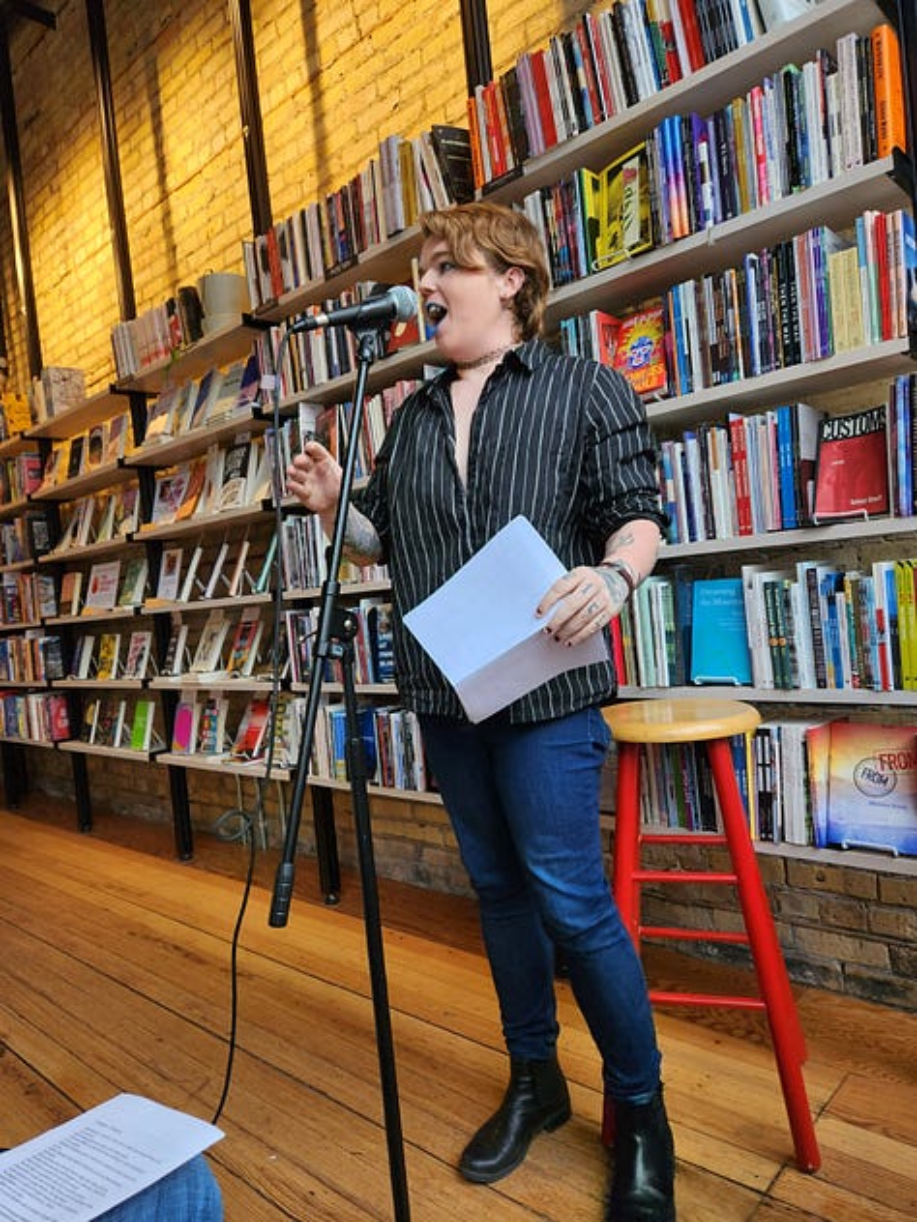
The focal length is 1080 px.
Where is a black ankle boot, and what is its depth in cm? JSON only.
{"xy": [643, 1164], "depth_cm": 166.4}
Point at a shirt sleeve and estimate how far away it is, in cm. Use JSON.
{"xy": [618, 459], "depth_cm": 169.0}
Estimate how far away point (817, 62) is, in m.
2.064
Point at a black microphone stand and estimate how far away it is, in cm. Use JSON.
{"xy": [354, 764], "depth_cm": 147.4}
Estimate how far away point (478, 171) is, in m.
2.659
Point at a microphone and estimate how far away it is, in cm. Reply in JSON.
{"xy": [366, 312], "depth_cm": 152.4}
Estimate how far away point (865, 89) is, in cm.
201.1
